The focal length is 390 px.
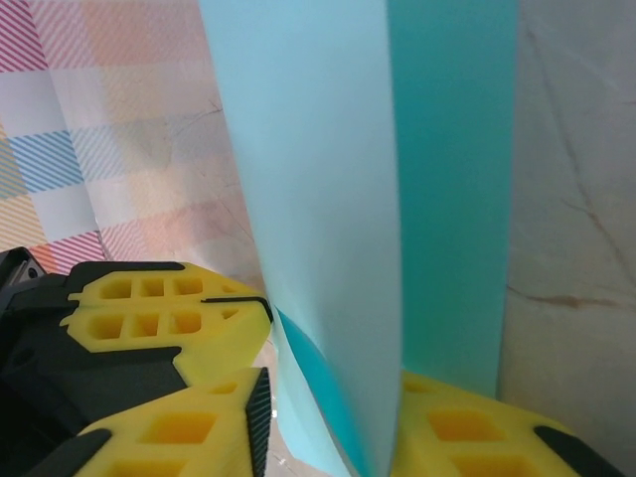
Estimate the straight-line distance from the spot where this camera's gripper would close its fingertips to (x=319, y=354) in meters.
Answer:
0.02

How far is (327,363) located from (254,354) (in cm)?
4.6

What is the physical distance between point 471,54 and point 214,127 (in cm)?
11.3

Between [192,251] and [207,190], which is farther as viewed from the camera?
[192,251]

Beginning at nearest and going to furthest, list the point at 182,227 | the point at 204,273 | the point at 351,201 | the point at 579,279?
1. the point at 579,279
2. the point at 351,201
3. the point at 204,273
4. the point at 182,227

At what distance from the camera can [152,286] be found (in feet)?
0.48

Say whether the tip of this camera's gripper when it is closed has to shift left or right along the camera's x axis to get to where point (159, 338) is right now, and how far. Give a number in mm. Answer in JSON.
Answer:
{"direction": "left", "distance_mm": 49}

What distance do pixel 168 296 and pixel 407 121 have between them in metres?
0.10

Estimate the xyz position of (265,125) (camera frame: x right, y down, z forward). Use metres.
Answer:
(-0.014, -0.033, 0.112)

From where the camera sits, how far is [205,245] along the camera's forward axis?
0.21 meters

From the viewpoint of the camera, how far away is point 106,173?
401 millimetres

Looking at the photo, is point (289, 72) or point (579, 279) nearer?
point (579, 279)

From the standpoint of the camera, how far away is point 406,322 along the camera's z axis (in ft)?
0.29

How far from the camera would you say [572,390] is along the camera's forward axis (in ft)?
0.22

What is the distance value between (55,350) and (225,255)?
84 millimetres

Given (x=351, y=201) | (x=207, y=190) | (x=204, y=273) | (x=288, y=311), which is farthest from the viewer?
(x=207, y=190)

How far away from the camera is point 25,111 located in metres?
0.57

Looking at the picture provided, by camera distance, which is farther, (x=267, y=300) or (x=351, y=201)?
(x=267, y=300)

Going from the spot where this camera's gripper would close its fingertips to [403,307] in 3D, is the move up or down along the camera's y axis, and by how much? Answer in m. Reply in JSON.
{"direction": "up", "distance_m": 0.020}

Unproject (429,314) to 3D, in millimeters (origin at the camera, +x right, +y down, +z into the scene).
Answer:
(25, 16, 83)

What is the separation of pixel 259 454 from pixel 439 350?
44mm

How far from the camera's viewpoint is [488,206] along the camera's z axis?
6.7 centimetres

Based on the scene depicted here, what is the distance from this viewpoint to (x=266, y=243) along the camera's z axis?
0.451 feet

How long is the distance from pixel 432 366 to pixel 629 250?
0.152 feet

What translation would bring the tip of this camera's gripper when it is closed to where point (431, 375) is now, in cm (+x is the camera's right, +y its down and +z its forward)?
(2.6, -0.4, -0.4)

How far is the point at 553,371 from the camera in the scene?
0.07 meters

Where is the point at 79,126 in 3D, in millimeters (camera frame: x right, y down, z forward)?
(-275, -133, 456)
